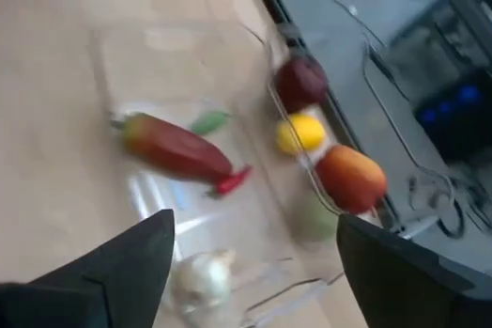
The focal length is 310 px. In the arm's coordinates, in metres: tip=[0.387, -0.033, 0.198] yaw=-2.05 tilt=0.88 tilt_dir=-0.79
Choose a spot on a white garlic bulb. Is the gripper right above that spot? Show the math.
White garlic bulb: at (203, 273)
Spot straight below the gripper: (163, 283)
Gap right in the image ≈ 0.028 m
Gap up in the image ≈ 0.007 m
Image right, in the arm's axes = (cos(yaw), sin(yaw)) = (cos(-2.05), sin(-2.05)) = (-0.461, -0.887)
Image up, in the arm's axes = (-sin(yaw), cos(yaw)) = (0.887, -0.461)
Move = gap right × image right + gap up × image up = 0.028 × (-0.461, -0.887) + 0.007 × (0.887, -0.461) = (-0.007, -0.028) m
Target = tip + move = (0.387, -0.033) + (-0.007, -0.028) = (0.380, -0.061) m
Length of the move = √((-0.007)² + (-0.028)²) = 0.029 m
Lined up (within 0.02 m)? 0.029 ≥ 0.02, so no
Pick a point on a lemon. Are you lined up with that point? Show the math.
Lemon: at (309, 128)
Spot straight below the gripper: (163, 283)
Gap right in the image ≈ 0.153 m
Gap up in the image ≈ 0.184 m
Image right, in the arm's axes = (cos(yaw), sin(yaw)) = (cos(-2.05), sin(-2.05)) = (-0.461, -0.887)
Image up, in the arm's axes = (-sin(yaw), cos(yaw)) = (0.887, -0.461)
Move = gap right × image right + gap up × image up = 0.153 × (-0.461, -0.887) + 0.184 × (0.887, -0.461) = (0.093, -0.221) m
Target = tip + move = (0.387, -0.033) + (0.093, -0.221) = (0.480, -0.254) m
Length of the move = √(0.093² + (-0.221)²) = 0.240 m
Lined up (within 0.02 m)? 0.240 ≥ 0.02, so no
